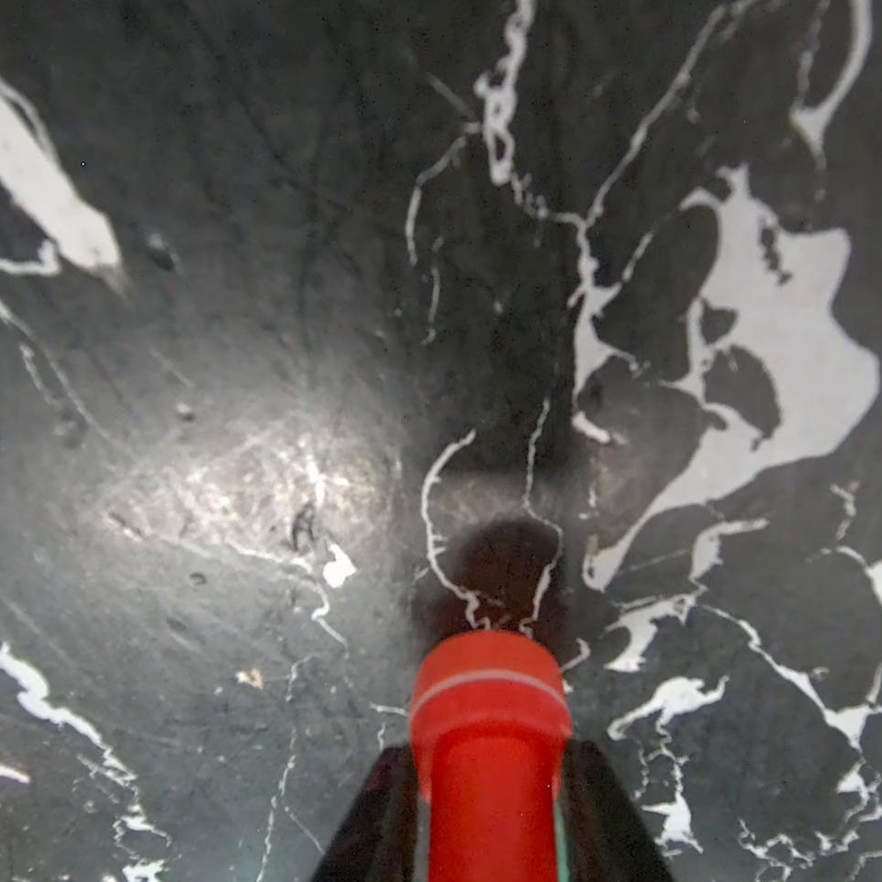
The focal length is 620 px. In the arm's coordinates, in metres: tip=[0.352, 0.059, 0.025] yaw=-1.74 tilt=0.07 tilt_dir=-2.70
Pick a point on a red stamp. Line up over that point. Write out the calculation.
Red stamp: pixel (489, 697)
Going straight down, the gripper lands at: (499, 775)
Offset right in the image ~ -0.001 m
Offset up in the image ~ 0.014 m
Image right, in the arm's axes = (cos(yaw), sin(yaw)) = (cos(-1.74), sin(-1.74)) = (-0.168, -0.986)
Image up, in the arm's axes = (-sin(yaw), cos(yaw)) = (0.986, -0.168)
Move = offset right * image right + offset up * image up = -0.001 * (-0.168, -0.986) + 0.014 * (0.986, -0.168) = (0.014, -0.001) m
New position = tip + move = (0.352, 0.059) + (0.014, -0.001) = (0.366, 0.058) m
Distance to move = sqrt(0.014**2 + (-0.001)**2) = 0.014 m
Lined up already (within 0.02 m)? 0.014 < 0.02, so yes
